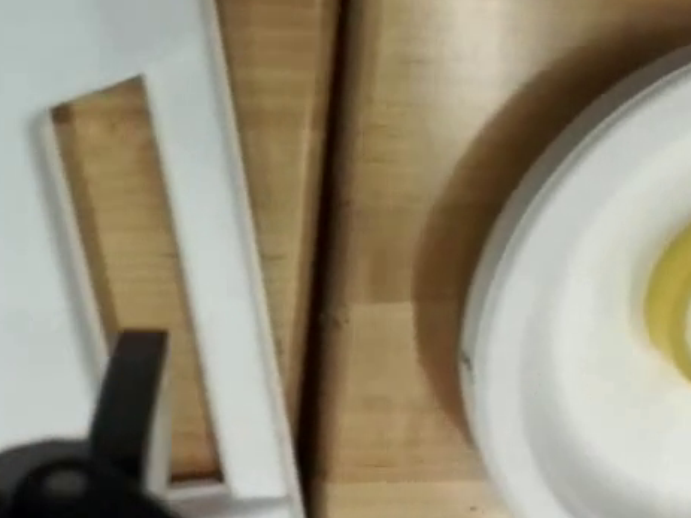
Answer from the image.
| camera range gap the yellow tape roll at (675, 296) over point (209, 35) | 37 mm |
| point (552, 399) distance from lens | 273 mm |
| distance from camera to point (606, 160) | 258 mm |
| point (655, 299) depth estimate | 274 mm |
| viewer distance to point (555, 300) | 267 mm |
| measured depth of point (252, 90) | 250 mm |
